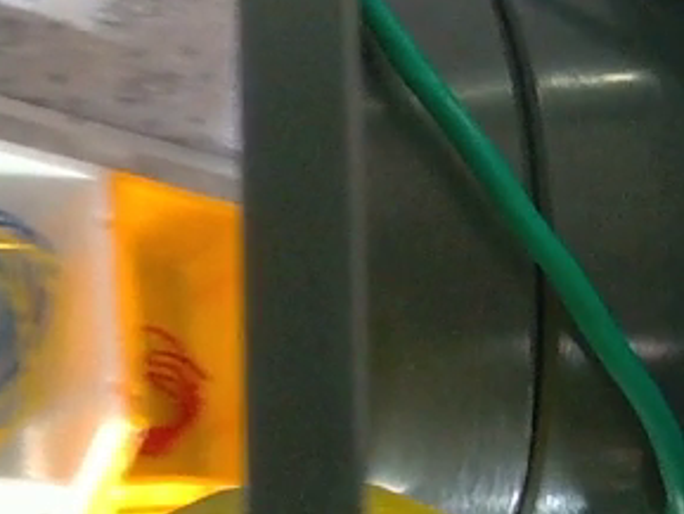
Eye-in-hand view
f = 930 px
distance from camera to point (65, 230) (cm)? 49.0 cm
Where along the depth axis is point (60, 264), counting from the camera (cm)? 48.8 cm
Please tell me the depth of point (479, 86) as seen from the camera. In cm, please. 8.9 cm
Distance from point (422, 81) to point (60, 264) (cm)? 43.4 cm
